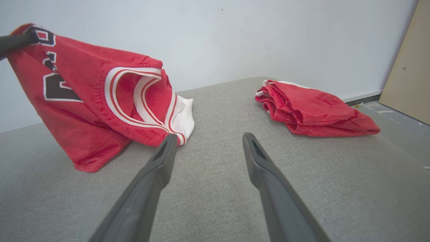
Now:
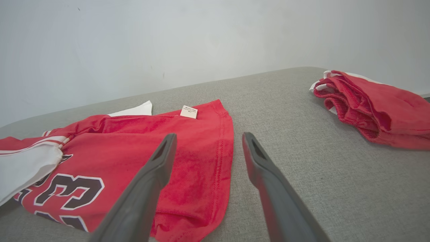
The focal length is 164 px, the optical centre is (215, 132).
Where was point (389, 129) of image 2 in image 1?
[302, 122]
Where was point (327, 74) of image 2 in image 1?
[265, 82]
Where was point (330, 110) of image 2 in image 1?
[267, 111]
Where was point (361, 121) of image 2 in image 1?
[286, 118]
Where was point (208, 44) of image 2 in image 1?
[172, 58]
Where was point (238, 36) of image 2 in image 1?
[199, 51]
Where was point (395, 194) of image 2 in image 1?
[308, 170]
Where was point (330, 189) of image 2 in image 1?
hidden
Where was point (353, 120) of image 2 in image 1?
[280, 117]
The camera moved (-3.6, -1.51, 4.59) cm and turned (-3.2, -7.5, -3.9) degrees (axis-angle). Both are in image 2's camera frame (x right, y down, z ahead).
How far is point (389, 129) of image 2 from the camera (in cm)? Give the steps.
Match in image 1: (302, 122)
Lens distortion: too large to triangulate
Depth ~ 18.0 cm
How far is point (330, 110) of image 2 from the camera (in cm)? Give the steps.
Match in image 1: (267, 111)
Lens distortion: small
Without the rotation = (267, 111) rotated by (3.2, 7.5, 3.9) degrees = (294, 105)
Disparity in x = 294 - 330 = -36 px
Pixels from centre = 294 - 215 = 79 px
Depth = (focal length * move right - pixels from centre * move ahead) / disparity = (164 * (-3.6) - 79 * 4.59) / (-36) = (-590.4 - 362.61) / (-36) = -953.01 / (-36) = 26.5 cm
